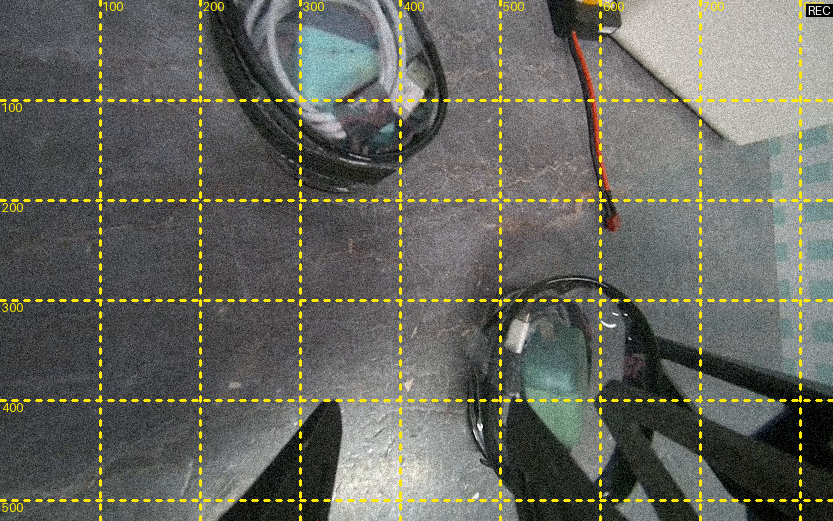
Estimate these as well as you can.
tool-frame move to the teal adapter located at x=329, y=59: left 36mm, then up 100mm, then forward 71mm
